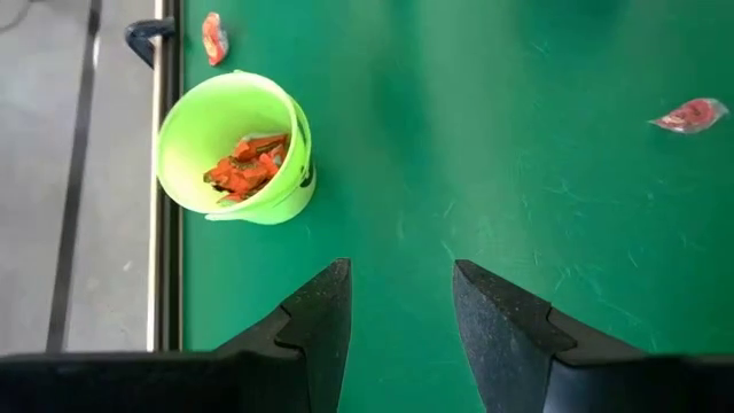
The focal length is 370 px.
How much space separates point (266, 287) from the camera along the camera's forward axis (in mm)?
426

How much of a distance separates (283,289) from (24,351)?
65.01 inches

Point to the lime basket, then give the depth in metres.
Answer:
[235, 146], 0.441 metres

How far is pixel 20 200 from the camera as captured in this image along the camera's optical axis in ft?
5.402

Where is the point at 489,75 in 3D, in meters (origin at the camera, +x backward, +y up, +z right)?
(-0.451, 0.165, 0.145)

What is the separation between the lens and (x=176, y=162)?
1.237 ft

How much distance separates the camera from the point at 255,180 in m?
0.414

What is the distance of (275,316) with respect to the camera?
0.070m

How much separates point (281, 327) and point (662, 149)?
1.540 feet

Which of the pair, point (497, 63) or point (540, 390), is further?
point (497, 63)

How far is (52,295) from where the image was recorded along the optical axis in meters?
1.469

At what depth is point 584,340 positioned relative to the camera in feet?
0.202

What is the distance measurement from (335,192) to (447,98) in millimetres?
179

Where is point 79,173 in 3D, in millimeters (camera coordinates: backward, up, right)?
(-1626, 162, -1287)

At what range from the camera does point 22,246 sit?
157.0 centimetres

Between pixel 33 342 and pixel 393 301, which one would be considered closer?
pixel 393 301

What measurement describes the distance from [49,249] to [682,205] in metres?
2.034

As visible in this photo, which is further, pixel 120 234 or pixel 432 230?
pixel 120 234
